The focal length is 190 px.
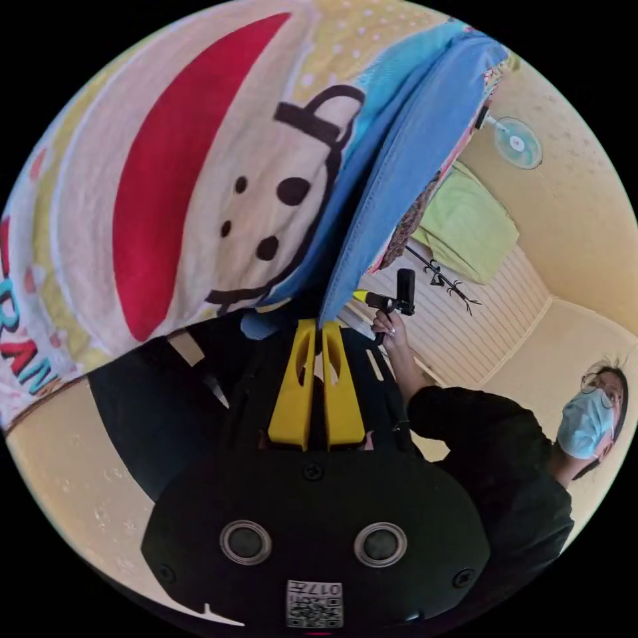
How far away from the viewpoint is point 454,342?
1.778 metres

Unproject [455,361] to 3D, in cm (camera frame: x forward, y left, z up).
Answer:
(183.3, -152.2, -42.5)

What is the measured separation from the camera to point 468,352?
68.66 inches

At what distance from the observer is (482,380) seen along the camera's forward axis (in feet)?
5.727

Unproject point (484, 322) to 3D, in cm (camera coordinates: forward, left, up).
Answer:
(158.1, -173.7, 2.0)

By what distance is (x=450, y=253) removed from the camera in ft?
4.387

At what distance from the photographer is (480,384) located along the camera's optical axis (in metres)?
1.757

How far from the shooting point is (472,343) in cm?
169.7

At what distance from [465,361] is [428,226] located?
5.075 ft

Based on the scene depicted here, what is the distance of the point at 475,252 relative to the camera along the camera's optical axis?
4.078 ft

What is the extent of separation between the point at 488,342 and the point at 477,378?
0.476 metres

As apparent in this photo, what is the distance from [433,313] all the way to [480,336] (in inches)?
25.46

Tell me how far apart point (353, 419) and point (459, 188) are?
1895mm

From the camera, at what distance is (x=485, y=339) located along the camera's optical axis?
5.335ft

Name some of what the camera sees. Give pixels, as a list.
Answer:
- blue jeans (399,173)
